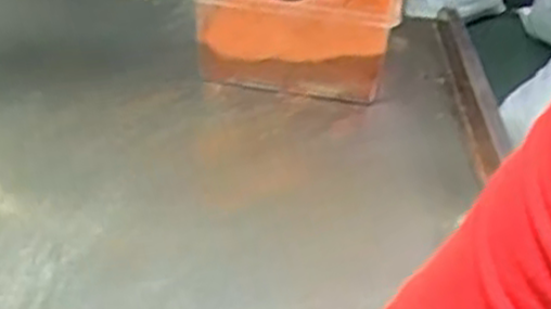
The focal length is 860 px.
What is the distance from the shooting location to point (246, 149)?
1107 millimetres

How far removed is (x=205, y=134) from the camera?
1.122 m

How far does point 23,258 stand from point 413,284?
2.154 ft

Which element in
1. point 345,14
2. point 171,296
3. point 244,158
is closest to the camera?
point 171,296

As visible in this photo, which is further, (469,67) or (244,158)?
(469,67)

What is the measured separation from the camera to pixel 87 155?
112.3 centimetres

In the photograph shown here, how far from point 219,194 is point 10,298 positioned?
0.261 metres

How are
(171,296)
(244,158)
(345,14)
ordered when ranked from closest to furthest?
1. (171,296)
2. (244,158)
3. (345,14)

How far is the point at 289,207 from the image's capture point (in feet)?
3.344

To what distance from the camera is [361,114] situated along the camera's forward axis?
1.229 metres

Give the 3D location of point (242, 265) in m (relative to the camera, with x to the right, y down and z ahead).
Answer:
(-0.036, 0.120, 0.934)

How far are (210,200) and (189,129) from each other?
15.3cm

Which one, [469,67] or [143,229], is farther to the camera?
[469,67]

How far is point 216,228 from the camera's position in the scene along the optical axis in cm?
96.5

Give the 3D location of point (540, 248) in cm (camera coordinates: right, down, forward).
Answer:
(8.2, 2.9, 26.1)

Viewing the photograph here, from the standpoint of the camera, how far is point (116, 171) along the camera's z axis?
1135mm

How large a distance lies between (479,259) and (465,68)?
1.035 m

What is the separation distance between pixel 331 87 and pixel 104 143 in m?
0.332

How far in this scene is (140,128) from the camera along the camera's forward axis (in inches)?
44.27

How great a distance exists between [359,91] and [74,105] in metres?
0.405

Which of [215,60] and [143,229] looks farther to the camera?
[215,60]

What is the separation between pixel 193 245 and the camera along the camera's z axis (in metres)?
0.939

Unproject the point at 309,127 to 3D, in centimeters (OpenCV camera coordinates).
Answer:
(4.7, -3.7, 117.6)
